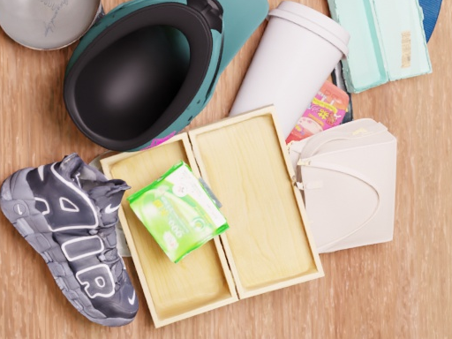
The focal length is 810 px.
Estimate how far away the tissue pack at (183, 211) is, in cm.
107.2
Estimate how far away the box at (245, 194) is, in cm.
111.0
